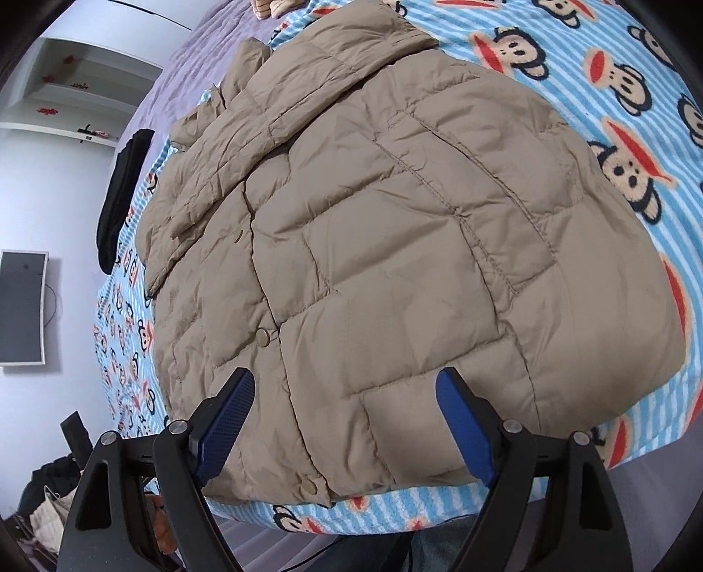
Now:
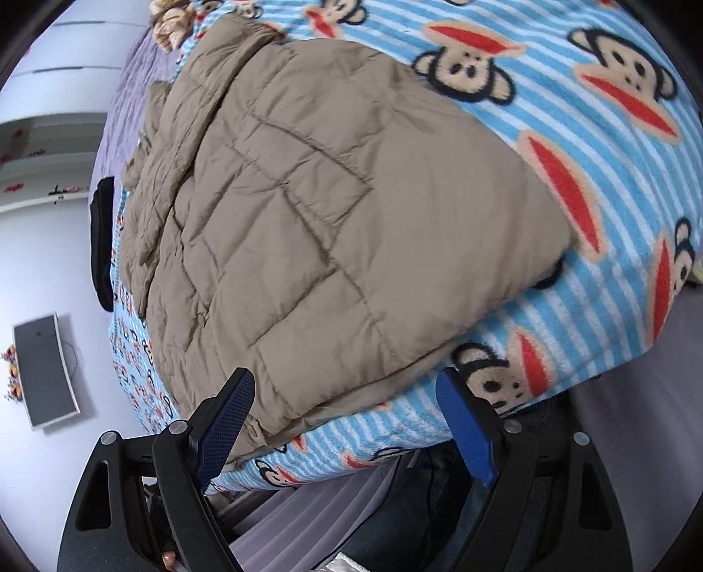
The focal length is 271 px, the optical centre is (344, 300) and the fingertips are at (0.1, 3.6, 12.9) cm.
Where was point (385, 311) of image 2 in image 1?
[555, 391]
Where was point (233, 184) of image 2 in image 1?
[376, 185]
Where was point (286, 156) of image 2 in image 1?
[471, 186]
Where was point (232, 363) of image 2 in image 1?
[311, 408]
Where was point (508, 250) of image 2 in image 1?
[661, 361]
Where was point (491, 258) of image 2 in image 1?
[653, 366]
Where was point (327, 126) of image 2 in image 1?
[518, 175]
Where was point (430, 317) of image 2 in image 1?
[598, 406]
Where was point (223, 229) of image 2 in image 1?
[348, 236]
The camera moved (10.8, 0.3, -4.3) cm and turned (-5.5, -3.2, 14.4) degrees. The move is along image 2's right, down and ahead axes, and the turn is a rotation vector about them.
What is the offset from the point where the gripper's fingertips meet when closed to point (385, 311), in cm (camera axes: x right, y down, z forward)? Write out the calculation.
In image 1: (555, 391)
Lens distortion: too large to triangulate
Estimated depth ≈ 15.3 cm
Right of the camera = (x − centre x) × depth / focal length = (385 − 344) × 15.3 / 271 = 2.3 cm
Down from the camera = (y − centre y) × depth / focal length = (311 − 300) × 15.3 / 271 = 0.6 cm
From the fingertips = (right, down, depth) − fingertips = (2.3, 0.6, 15.3) − (0.1, 3.6, 12.9) = (2.2, -3.0, 2.4) cm
Would closing now pinch that exact spot? no
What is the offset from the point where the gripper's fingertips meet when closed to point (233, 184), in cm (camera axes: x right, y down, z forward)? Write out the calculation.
In image 1: (376, 185)
Lens distortion: too large to triangulate
Estimated depth ≈ 21.2 cm
Right of the camera ≈ -10.0 cm
Down from the camera ≈ -10.4 cm
From the fingertips = (right, down, depth) − fingertips = (-10.0, -10.4, 21.2) − (0.1, 3.6, 12.9) = (-10.1, -14.0, 8.3) cm
Would closing now pinch that exact spot? no
